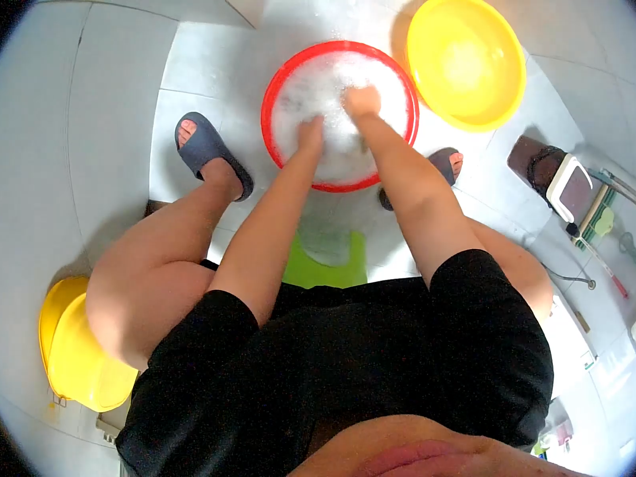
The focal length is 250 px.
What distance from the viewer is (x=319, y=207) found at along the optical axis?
74.7 cm

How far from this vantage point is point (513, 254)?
0.328m

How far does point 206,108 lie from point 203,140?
0.085 metres

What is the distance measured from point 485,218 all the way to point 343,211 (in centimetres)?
59.7

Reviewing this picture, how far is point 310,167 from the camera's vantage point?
43.4cm

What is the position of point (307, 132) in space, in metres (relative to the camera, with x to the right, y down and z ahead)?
(-0.023, -0.219, 0.476)

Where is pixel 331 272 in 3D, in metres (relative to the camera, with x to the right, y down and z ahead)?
(0.033, 0.089, 0.630)

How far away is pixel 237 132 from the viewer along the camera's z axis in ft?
1.884

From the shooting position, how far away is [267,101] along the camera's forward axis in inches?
18.07

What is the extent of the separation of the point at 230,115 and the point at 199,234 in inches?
13.98

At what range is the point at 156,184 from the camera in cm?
61.6

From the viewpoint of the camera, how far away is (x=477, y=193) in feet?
2.473

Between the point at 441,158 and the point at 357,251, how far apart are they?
38.4 centimetres

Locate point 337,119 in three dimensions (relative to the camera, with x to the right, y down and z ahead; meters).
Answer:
(0.042, -0.269, 0.508)

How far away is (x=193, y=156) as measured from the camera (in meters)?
0.549

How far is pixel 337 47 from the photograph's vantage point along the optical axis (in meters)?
0.388
